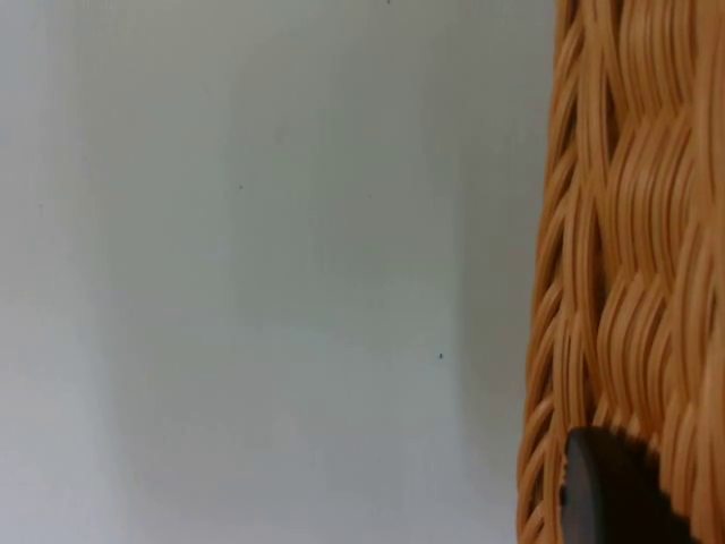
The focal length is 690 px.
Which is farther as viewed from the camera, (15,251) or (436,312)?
(436,312)

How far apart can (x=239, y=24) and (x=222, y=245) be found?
72 millimetres

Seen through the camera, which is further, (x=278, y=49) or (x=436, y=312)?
(x=436, y=312)

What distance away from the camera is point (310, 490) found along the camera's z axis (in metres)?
0.257

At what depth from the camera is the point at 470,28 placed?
0.264 m

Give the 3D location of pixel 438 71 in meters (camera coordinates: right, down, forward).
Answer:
(0.027, -0.079, 0.261)

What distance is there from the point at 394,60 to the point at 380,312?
0.092 m

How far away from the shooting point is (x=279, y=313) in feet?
0.802

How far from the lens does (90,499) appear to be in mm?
225

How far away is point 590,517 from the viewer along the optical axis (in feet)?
0.376

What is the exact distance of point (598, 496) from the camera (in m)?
0.118

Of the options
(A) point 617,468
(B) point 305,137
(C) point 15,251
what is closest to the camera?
(A) point 617,468

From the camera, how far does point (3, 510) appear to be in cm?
21.4

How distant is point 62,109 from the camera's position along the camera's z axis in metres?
0.210

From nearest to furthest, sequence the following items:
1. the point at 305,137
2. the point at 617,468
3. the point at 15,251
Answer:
1. the point at 617,468
2. the point at 15,251
3. the point at 305,137

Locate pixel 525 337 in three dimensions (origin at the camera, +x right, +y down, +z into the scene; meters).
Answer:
(0.066, 0.022, 0.291)

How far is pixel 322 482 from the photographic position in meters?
0.258

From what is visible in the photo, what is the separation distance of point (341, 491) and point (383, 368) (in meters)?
0.048

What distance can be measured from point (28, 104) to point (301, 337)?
4.44 inches

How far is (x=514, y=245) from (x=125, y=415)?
161 mm

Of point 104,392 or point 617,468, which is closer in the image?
point 617,468

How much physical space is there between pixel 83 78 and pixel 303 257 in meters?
0.089

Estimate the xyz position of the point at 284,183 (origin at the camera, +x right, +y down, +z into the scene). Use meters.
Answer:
(-0.028, -0.035, 0.241)
